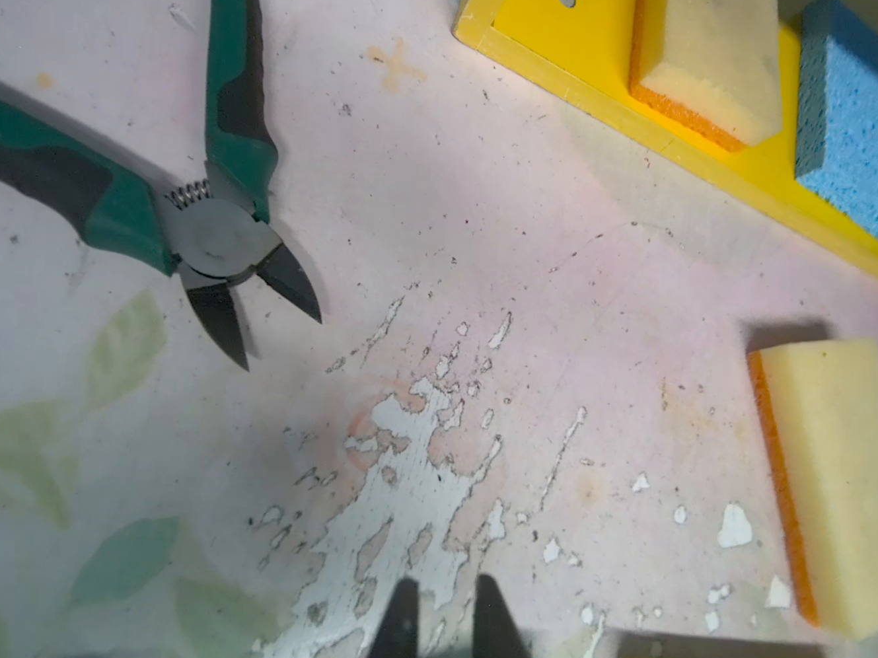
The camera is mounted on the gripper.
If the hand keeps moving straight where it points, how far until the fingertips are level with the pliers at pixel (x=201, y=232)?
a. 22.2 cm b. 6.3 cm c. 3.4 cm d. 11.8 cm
b
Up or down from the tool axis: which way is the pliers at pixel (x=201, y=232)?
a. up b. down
a
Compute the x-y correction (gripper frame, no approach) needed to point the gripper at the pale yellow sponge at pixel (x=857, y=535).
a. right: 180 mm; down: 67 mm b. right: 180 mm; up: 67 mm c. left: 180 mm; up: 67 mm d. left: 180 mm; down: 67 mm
a
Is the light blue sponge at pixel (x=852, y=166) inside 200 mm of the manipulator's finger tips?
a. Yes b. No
b
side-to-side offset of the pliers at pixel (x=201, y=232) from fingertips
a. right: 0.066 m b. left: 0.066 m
b
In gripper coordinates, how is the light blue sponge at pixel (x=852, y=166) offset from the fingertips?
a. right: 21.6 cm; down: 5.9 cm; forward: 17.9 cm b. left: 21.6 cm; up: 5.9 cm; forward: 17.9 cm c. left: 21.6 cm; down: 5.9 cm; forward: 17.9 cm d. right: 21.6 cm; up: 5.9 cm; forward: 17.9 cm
d
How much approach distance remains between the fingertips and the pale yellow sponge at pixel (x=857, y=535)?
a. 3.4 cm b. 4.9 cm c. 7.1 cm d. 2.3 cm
c
